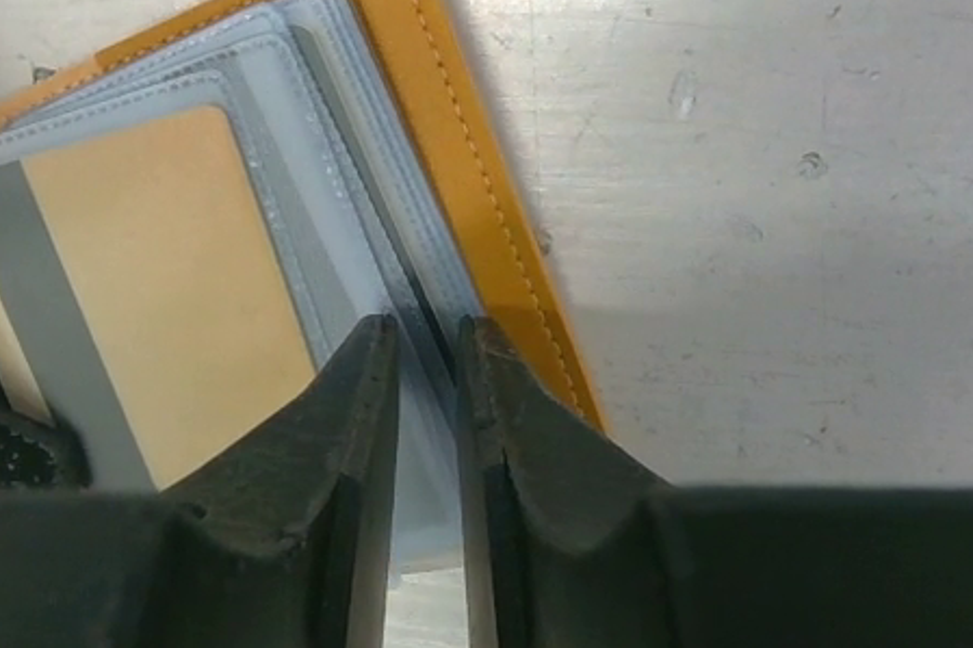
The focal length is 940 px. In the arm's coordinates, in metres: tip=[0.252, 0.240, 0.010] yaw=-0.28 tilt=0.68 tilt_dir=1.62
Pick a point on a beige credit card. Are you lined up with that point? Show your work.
Beige credit card: at (105, 235)
Where the gripper would land, going straight down: (431, 329)
Error right in the picture ≈ -0.055 m
Error up in the picture ≈ 0.013 m
Picture right, in the arm's axes = (cos(yaw), sin(yaw)) = (cos(-0.28), sin(-0.28)) = (0.961, -0.276)
Picture up, in the arm's axes = (-sin(yaw), cos(yaw)) = (0.276, 0.961)
Move = error right * picture right + error up * picture up = -0.055 * (0.961, -0.276) + 0.013 * (0.276, 0.961) = (-0.049, 0.028) m
Goal = tip + move = (0.252, 0.240) + (-0.049, 0.028) = (0.203, 0.268) m
Length of the move = sqrt((-0.049)^2 + 0.028^2) = 0.056 m
Lined up (within 0.02 m)? 0.056 >= 0.02, so no
